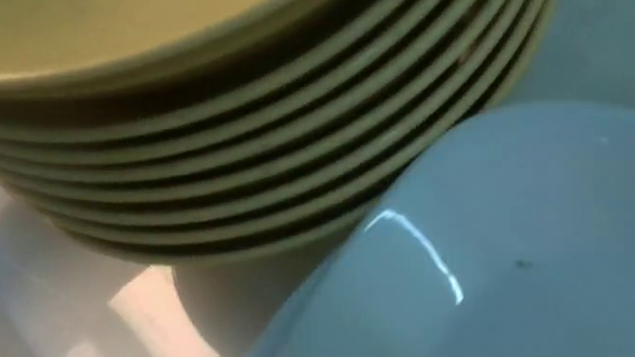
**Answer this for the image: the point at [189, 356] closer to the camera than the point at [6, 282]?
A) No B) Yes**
B

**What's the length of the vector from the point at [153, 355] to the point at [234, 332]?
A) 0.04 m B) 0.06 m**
A

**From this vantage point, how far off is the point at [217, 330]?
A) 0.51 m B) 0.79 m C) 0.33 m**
C

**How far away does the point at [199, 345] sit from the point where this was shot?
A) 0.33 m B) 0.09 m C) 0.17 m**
A

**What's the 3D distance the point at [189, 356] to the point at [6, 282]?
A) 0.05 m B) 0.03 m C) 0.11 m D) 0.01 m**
C

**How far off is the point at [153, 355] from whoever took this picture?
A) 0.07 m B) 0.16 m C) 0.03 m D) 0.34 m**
D

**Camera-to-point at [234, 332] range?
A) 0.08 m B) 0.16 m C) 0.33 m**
C

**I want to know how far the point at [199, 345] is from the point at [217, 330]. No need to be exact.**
0.01 m.

